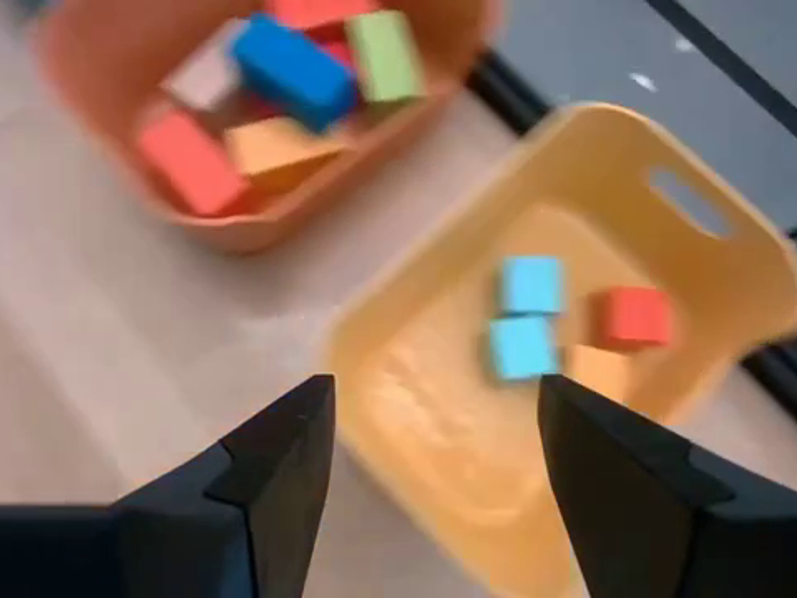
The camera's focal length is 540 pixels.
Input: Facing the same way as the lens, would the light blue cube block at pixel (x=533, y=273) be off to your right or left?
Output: right
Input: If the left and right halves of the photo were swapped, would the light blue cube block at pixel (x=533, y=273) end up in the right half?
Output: no
